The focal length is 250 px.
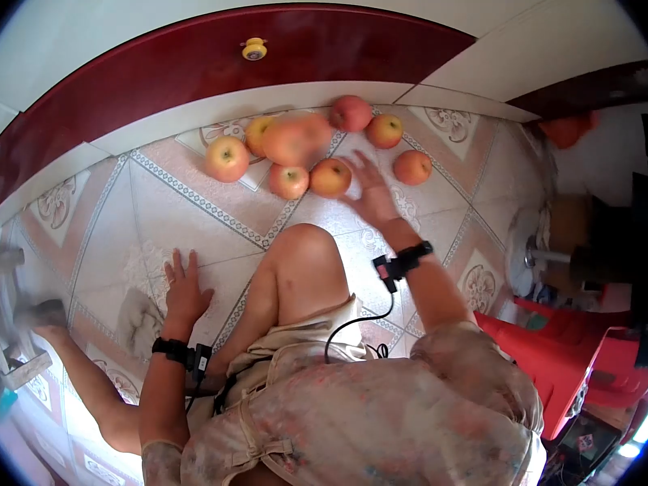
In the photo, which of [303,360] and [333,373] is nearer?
[333,373]

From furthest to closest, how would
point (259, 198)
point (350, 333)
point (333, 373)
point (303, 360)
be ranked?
point (259, 198) > point (350, 333) > point (303, 360) > point (333, 373)

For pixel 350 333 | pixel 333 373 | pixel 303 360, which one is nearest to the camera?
pixel 333 373

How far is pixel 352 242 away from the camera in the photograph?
0.587m

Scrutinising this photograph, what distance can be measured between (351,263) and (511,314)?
75.6 cm

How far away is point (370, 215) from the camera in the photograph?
43.3 centimetres

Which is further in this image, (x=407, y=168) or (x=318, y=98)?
(x=407, y=168)

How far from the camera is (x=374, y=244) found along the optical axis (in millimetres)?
595

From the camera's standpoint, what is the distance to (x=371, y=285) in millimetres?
607

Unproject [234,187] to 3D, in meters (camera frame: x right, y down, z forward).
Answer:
(-0.194, -0.121, 0.510)

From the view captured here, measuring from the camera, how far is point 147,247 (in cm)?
47.2

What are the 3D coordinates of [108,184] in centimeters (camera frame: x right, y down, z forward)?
(-52.7, -14.3, 42.7)

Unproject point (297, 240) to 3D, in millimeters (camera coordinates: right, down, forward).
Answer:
(-46, -5, 425)

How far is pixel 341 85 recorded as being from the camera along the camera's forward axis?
476 millimetres

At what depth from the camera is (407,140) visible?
0.598 meters

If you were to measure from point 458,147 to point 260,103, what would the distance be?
0.588 m

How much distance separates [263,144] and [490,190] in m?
0.731

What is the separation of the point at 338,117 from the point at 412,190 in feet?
0.881

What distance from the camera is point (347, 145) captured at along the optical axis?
552 mm

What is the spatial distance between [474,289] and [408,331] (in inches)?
11.10

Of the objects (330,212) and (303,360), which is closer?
(303,360)

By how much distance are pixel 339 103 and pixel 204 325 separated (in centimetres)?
61.1

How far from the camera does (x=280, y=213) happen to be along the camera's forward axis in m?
0.538
